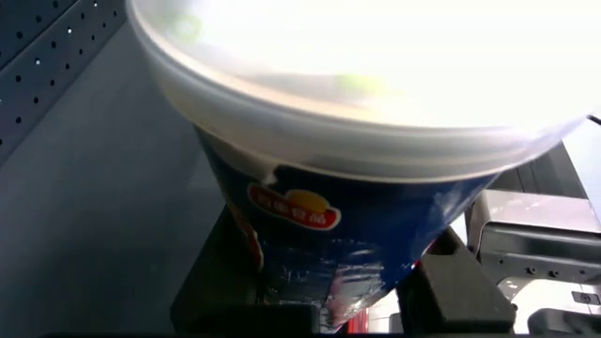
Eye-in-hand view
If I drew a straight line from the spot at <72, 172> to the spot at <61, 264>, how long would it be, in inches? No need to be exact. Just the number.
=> 3
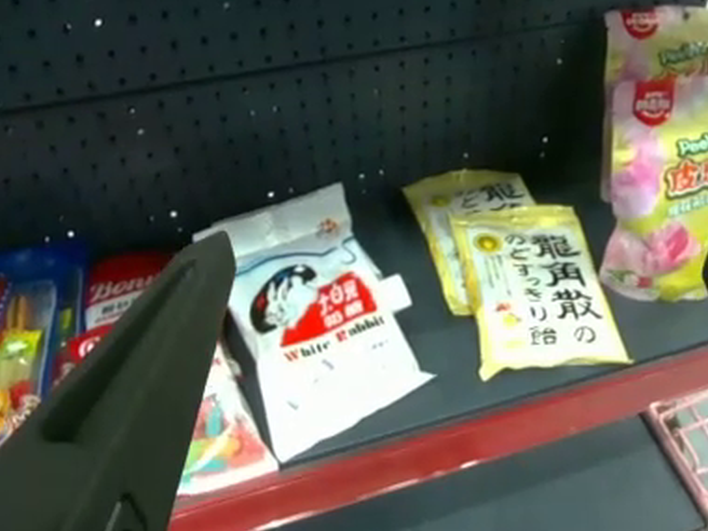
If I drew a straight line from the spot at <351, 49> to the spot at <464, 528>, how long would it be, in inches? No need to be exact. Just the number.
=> 24
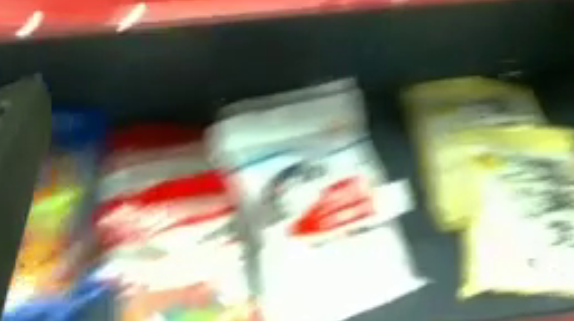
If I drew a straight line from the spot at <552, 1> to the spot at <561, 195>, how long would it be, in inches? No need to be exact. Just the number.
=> 8
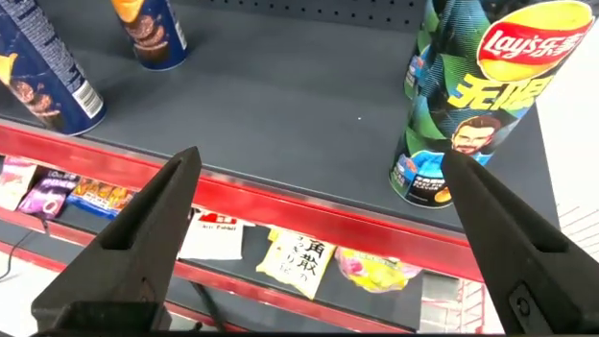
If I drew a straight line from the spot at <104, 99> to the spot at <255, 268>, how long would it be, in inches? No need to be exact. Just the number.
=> 17
